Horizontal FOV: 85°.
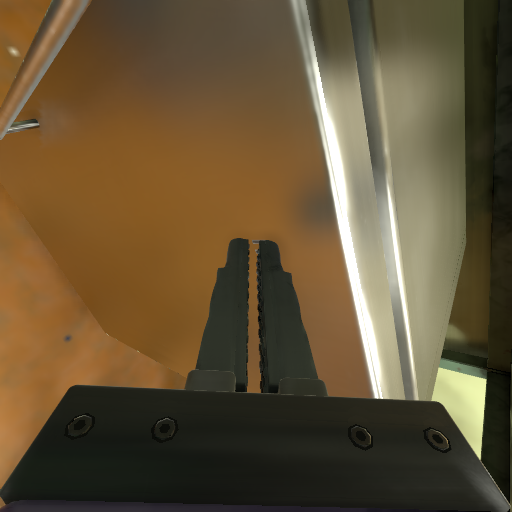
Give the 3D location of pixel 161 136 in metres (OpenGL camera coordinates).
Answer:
(-0.069, 0.088, -0.206)

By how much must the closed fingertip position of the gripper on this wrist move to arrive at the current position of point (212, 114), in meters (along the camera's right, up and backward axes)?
(-0.024, 0.083, 0.000)

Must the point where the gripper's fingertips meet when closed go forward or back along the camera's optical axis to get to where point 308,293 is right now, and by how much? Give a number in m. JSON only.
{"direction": "forward", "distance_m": 0.031}

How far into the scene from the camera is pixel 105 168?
11.04 inches

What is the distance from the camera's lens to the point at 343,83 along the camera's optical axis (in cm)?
13.7

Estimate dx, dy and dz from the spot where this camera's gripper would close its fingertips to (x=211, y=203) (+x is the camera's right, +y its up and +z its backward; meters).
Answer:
(-0.032, 0.037, -0.043)

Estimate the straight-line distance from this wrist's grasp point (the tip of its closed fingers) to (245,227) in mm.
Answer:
39

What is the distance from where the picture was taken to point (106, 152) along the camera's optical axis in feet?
0.865

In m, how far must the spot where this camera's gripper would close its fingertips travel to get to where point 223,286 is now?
0.057

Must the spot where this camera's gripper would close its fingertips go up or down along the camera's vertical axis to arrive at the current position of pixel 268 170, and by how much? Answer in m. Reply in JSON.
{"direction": "up", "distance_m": 0.048}

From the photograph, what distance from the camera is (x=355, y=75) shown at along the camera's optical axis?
147 millimetres

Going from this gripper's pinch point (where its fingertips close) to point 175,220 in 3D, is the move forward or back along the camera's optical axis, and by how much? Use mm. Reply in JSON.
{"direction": "forward", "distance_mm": 85}

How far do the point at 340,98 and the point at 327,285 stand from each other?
0.352 ft

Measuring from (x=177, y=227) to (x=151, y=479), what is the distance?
0.748 feet

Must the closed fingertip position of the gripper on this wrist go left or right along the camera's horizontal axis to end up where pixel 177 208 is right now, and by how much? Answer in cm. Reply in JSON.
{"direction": "left", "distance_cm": 6.6}

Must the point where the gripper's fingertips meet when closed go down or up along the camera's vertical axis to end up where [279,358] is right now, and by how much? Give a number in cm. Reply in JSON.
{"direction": "down", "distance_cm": 3.3}

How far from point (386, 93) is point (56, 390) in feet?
2.917

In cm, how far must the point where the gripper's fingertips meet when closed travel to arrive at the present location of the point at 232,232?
5.1

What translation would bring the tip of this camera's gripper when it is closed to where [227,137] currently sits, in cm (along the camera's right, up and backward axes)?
(-1.6, 7.0, -0.3)

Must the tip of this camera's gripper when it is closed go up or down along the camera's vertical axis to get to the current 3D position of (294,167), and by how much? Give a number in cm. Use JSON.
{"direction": "up", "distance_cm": 4.6}
